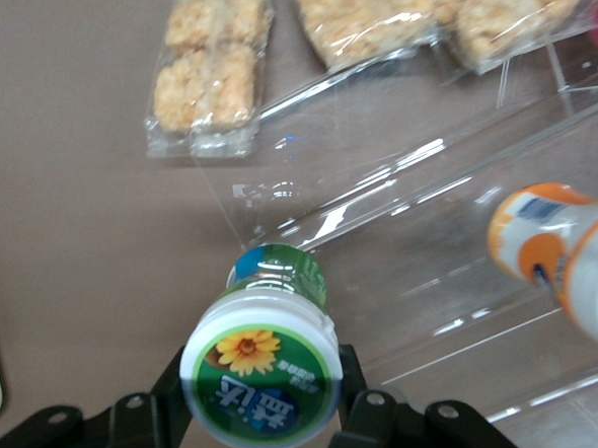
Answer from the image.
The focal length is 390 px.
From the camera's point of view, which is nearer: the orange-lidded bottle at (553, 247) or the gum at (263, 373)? gum
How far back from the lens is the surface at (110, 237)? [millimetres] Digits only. 298
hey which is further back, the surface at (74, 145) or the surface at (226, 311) surface at (74, 145)
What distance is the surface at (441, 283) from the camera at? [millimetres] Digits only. 298
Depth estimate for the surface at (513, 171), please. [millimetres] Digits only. 280
